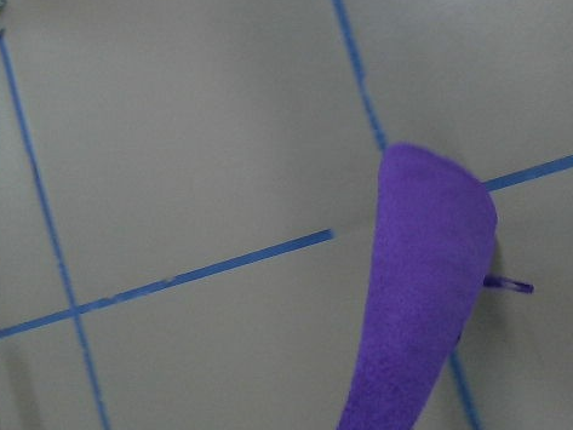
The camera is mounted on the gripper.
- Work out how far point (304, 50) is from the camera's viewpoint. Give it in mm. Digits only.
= 539
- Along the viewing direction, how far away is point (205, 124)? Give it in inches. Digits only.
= 23
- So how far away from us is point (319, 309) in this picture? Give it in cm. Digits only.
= 54
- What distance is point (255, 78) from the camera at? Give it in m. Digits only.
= 0.56
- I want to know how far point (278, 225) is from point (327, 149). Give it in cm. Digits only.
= 9
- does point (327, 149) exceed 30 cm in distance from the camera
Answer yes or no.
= yes
